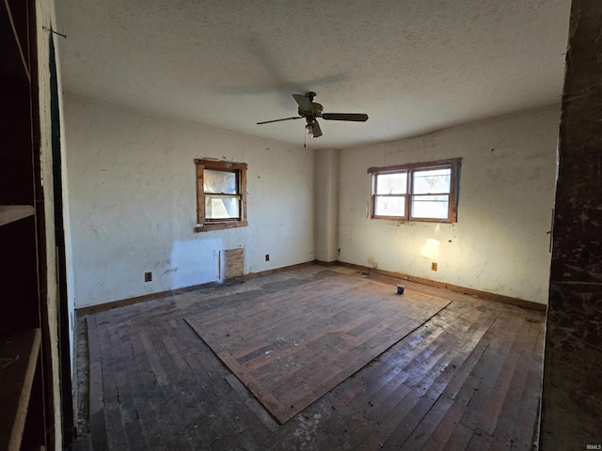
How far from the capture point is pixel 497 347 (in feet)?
8.09

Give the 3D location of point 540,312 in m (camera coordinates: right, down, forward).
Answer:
(3.01, 1.09, 3.25)

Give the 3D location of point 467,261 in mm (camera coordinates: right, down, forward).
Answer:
(2517, 549, 3916)

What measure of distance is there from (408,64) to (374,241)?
11.0 ft

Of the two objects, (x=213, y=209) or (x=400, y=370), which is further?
(x=213, y=209)

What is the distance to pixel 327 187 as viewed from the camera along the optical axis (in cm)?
550

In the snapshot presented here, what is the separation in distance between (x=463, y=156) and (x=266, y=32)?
336 cm

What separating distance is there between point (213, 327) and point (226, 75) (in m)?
2.55

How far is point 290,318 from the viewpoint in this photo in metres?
3.03

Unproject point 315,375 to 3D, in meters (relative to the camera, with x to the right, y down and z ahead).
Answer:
(0.11, 1.18, 2.03)

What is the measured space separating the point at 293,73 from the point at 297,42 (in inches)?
16.5

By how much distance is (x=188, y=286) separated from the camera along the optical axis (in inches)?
154

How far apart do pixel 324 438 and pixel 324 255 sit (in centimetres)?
423

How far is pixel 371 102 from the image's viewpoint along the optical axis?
304 centimetres

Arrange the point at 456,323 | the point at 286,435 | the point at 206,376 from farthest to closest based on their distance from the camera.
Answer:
the point at 456,323
the point at 206,376
the point at 286,435

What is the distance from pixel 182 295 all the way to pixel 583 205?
408cm

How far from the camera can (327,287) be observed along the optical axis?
13.6 feet

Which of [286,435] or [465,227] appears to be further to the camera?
[465,227]

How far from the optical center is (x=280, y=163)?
197 inches

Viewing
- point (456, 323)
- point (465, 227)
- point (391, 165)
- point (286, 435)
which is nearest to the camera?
point (286, 435)

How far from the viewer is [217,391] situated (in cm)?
186

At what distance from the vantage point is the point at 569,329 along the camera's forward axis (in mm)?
605

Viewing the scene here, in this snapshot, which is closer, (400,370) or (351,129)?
(400,370)
